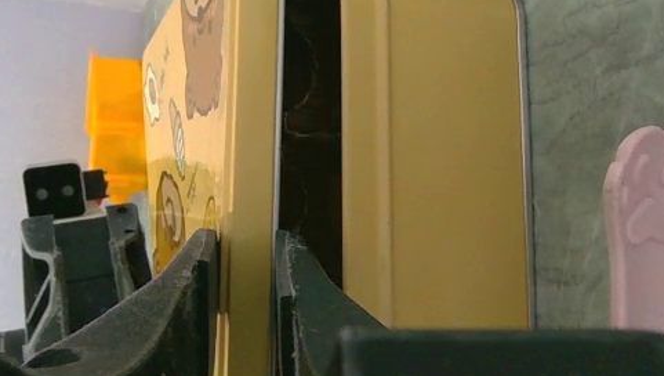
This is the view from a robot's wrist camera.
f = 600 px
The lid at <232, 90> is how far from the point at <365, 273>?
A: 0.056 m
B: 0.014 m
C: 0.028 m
A
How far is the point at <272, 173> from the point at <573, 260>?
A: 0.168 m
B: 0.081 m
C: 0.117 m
B
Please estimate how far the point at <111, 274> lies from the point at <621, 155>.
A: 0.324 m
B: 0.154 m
A
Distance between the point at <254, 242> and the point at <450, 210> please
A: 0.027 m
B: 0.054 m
B
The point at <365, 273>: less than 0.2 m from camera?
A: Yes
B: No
A
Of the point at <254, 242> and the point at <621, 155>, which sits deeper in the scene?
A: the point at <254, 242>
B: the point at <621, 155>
A
